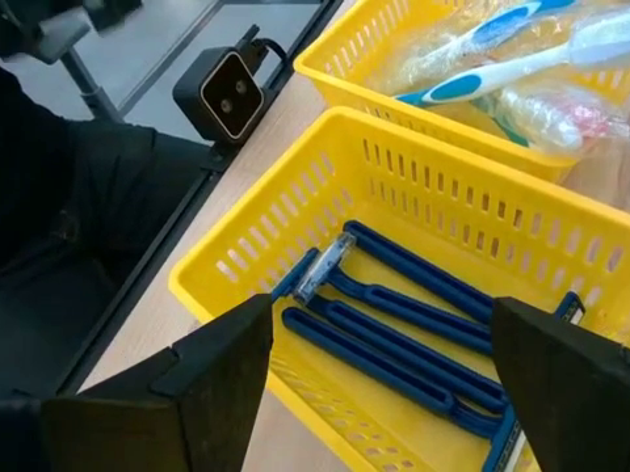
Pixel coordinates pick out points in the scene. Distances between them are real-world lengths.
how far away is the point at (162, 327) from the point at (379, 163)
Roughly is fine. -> 15 centimetres
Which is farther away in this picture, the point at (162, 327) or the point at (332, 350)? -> the point at (162, 327)
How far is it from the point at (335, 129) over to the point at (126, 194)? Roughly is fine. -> 51 centimetres
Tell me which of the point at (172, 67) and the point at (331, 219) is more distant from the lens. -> the point at (172, 67)
